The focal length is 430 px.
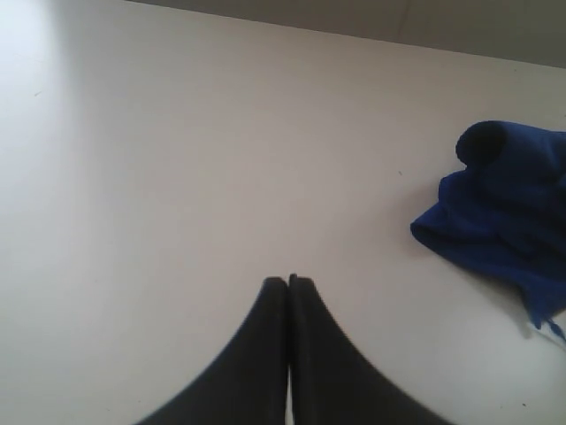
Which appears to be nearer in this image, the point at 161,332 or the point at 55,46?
the point at 161,332

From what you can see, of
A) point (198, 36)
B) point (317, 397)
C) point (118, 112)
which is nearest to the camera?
point (317, 397)

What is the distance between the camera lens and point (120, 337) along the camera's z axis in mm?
239

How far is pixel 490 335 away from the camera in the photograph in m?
0.276

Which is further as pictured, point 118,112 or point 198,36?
point 198,36

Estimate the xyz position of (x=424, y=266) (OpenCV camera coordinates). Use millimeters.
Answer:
(103, 53, 314)

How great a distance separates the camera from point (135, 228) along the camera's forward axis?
0.304m

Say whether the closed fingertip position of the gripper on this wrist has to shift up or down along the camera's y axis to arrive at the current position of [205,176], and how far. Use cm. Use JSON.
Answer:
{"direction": "up", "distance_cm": 4.5}

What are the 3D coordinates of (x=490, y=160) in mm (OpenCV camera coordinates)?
(160, -25, 336)

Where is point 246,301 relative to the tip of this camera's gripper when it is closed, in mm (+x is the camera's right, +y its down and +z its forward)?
(-23, 35, 149)

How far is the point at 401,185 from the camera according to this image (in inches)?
15.33

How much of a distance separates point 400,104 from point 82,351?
0.425 metres

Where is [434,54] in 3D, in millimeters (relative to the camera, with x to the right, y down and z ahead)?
(235, -212, 672)

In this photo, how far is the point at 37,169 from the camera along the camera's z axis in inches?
13.24

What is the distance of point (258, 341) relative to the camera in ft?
0.274

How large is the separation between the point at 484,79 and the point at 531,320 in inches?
16.68

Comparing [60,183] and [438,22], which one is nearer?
[60,183]

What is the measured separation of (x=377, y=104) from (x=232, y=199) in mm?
251

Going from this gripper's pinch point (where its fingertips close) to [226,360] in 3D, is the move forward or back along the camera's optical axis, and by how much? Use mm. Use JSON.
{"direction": "back", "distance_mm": 42}

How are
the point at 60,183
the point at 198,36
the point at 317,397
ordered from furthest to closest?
the point at 198,36, the point at 60,183, the point at 317,397

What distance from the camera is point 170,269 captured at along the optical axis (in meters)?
0.280

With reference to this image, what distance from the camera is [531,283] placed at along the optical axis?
30.7cm

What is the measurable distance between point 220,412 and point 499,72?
703 mm

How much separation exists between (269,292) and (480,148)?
11.19 inches

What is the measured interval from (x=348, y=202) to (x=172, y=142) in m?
0.166

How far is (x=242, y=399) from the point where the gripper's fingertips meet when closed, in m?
0.055

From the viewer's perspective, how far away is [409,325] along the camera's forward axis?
0.895ft
